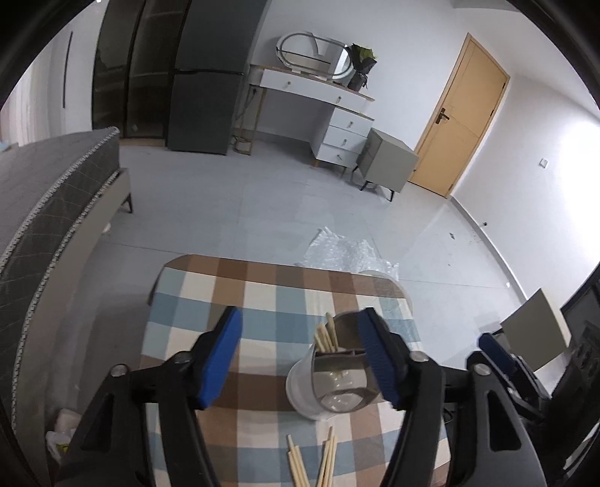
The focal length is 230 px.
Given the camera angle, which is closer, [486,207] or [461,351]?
[461,351]

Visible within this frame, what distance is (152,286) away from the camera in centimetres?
73.5

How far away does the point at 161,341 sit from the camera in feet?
1.065

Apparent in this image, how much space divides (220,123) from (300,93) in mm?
598

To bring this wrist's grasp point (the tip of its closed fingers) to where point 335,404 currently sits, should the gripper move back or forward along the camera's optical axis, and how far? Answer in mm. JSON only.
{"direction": "forward", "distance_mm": 124}

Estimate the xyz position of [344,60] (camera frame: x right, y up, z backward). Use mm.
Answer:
(382, 1677, -1424)

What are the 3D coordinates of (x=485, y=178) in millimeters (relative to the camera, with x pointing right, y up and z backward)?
(2350, 972, -2098)

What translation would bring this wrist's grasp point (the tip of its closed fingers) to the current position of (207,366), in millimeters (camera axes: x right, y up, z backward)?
(-33, -6, 58)

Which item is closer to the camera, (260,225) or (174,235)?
(174,235)

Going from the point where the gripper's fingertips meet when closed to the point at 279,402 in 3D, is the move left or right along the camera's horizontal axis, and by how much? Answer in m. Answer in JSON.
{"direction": "left", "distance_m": 0.033}

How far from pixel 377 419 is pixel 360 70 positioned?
2198 millimetres

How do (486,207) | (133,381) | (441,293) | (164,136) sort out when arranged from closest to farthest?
(133,381) < (441,293) < (164,136) < (486,207)

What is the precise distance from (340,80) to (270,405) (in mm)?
2205

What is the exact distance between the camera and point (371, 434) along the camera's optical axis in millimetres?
307

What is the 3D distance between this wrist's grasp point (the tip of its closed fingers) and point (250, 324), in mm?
302

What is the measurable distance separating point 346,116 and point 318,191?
643mm

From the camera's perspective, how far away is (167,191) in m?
1.121

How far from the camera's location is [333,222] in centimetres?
136.4

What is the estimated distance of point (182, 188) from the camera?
1172mm

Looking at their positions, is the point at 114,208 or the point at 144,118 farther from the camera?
the point at 144,118

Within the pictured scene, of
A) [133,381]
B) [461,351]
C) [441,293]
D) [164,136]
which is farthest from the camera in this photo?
[164,136]

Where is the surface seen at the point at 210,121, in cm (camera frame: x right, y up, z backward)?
(-62.2, 94.3, -134.2)

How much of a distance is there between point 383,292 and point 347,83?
6.282 ft

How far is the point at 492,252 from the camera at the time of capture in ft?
6.609

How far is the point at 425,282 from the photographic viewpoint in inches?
48.42

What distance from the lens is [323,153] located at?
1.726 metres

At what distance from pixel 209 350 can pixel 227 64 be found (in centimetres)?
163.9
